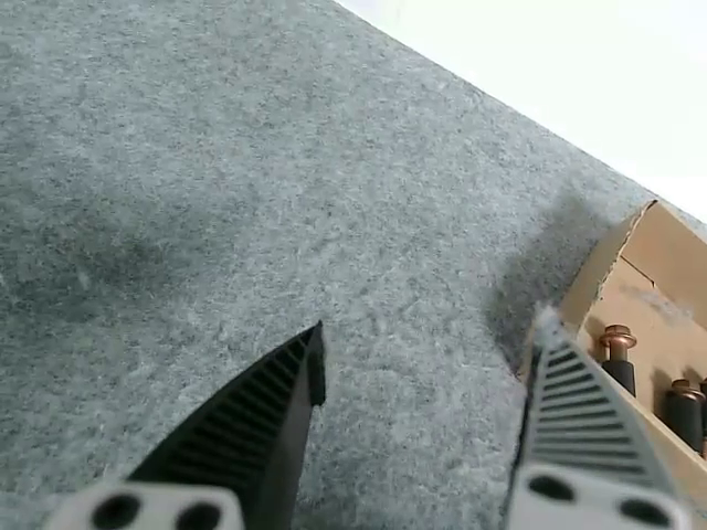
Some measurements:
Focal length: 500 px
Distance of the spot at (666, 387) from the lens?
321 millimetres.

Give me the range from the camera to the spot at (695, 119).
361 millimetres.

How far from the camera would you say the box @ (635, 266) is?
359 millimetres.

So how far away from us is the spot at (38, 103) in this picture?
265 millimetres.

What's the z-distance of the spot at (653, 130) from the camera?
380 millimetres.

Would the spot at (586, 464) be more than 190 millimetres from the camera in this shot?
Nope.

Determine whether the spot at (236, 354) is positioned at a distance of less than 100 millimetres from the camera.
Nope.

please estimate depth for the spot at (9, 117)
255 millimetres.

